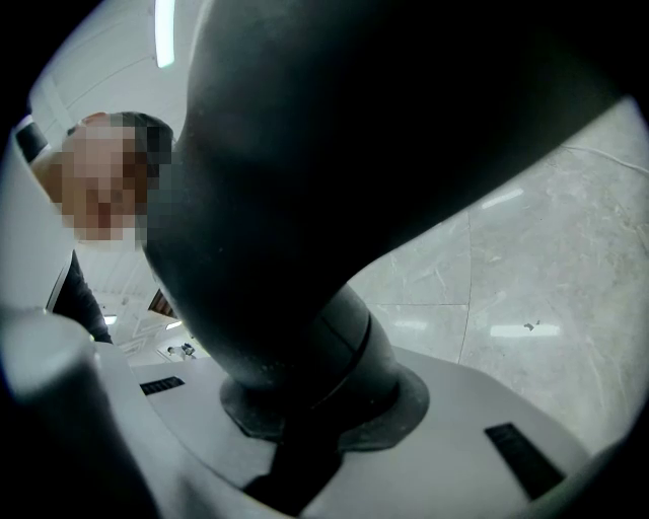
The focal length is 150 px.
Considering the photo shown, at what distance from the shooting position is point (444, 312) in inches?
12.36

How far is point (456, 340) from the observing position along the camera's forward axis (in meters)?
0.25

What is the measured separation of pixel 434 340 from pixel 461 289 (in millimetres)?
141

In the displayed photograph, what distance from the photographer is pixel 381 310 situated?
0.51m

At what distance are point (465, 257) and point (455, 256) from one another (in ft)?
0.11

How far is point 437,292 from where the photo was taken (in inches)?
14.36

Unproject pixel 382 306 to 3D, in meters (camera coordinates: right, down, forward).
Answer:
(0.191, 0.163, 0.516)

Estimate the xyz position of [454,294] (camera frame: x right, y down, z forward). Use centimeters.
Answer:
(31.4, 8.4, 31.6)

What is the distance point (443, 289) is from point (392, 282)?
208 mm

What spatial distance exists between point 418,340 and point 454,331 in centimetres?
9.5

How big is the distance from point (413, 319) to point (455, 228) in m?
0.33

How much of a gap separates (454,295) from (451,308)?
0.04 m

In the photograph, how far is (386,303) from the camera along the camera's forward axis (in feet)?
1.67

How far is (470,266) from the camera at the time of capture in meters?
0.31

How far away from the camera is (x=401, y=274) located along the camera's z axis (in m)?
0.54

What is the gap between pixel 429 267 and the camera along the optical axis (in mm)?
440

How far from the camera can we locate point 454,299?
12.15 inches

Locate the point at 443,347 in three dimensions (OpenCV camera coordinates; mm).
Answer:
(253, 192, 265)
